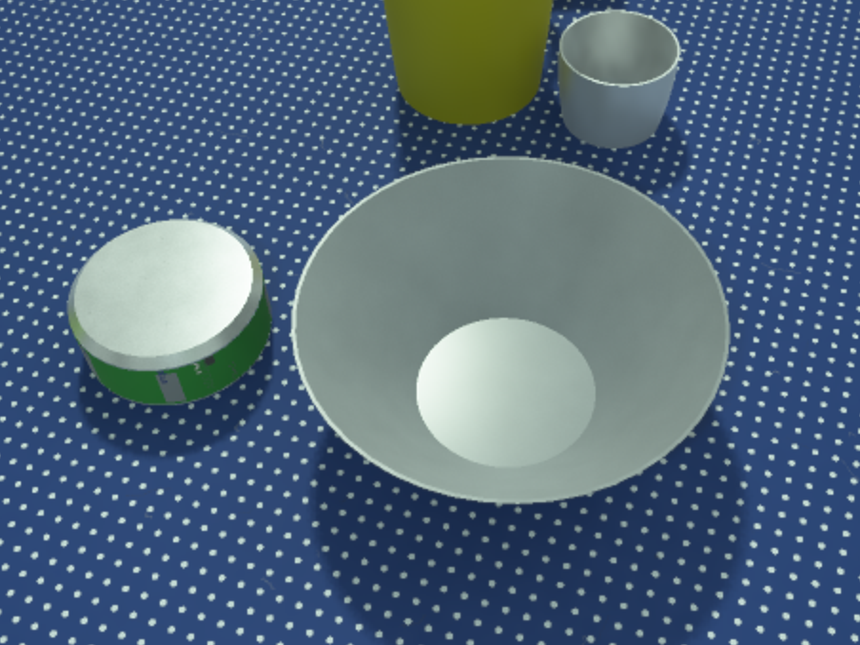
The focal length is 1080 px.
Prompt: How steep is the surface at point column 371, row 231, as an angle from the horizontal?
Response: 52 deg.

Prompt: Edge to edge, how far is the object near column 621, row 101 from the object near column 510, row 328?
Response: 7 cm.

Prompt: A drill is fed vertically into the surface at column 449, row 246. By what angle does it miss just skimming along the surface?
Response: 39 deg.

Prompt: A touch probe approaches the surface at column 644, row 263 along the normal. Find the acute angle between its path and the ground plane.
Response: 38 deg.

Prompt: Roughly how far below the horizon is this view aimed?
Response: 53 deg.

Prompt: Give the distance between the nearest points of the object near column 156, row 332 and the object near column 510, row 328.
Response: 4 cm.

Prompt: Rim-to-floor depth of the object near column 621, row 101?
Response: 4 cm.

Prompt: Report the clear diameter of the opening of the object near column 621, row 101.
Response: 6 cm.

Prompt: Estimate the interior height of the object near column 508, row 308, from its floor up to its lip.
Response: 6 cm.

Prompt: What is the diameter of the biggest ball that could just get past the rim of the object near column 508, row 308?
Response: 17 cm.

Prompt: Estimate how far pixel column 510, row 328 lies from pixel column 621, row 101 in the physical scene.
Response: 13 cm.

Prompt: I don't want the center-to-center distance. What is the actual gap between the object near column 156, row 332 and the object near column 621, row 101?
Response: 18 cm.

